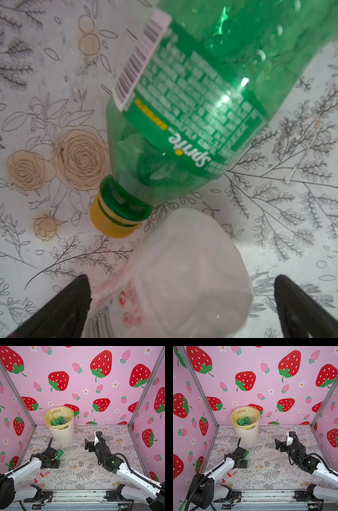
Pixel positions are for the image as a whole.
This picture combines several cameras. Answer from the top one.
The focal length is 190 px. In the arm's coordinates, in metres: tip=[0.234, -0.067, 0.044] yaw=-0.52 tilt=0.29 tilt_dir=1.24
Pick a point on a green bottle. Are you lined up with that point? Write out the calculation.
Green bottle: pixel (213, 102)
Where the gripper would land: (185, 244)
Error right in the image ≈ 0.012 m
Error up in the image ≈ 0.078 m
Image right, in the arm's axes = (cos(yaw), sin(yaw)) = (cos(-0.52), sin(-0.52)) = (0.868, -0.497)
Image up, in the arm's axes = (-sin(yaw), cos(yaw)) = (0.497, 0.868)
Move = error right · image right + error up · image up = 0.012 · (0.868, -0.497) + 0.078 · (0.497, 0.868) = (0.049, 0.062) m
New position = tip + move = (0.234, -0.067) + (0.049, 0.062) = (0.283, -0.005) m
Length of the move = √(0.049² + 0.062²) = 0.079 m
Lined up (within 0.02 m)? 0.079 ≥ 0.02, so no
